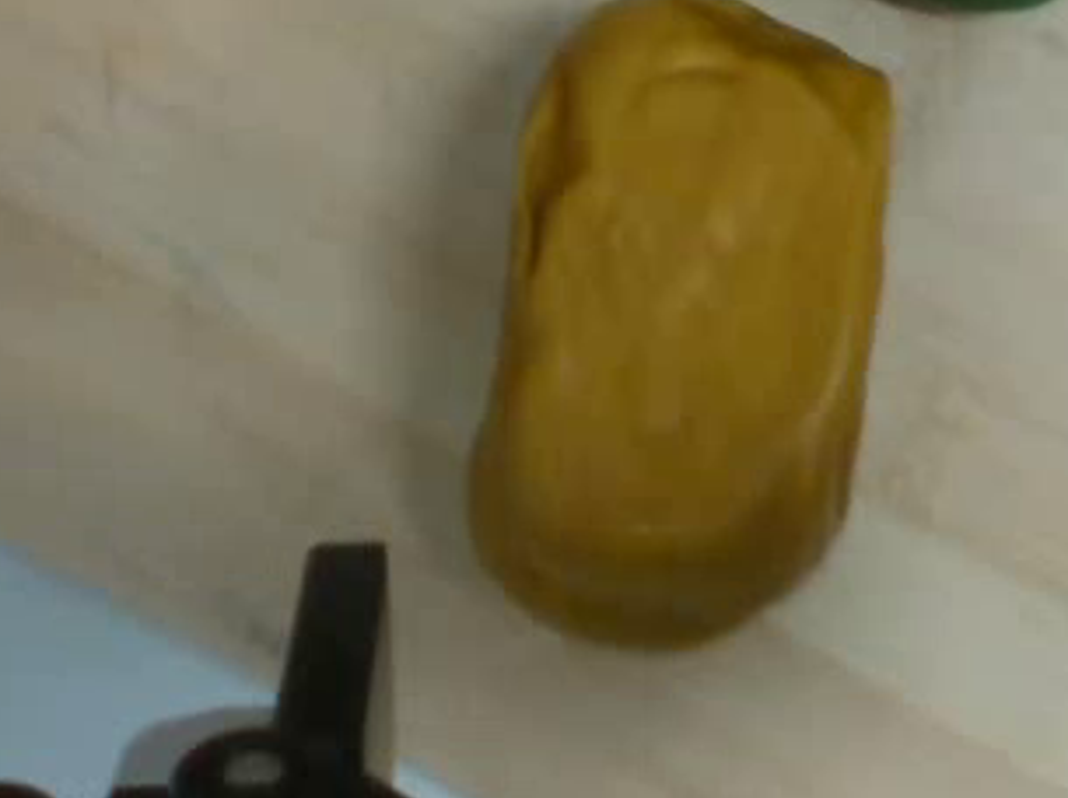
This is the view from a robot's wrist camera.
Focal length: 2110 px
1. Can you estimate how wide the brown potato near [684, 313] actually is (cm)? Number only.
4.9
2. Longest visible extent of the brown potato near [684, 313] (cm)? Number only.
9.1
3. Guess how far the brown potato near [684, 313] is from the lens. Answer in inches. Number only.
10.9
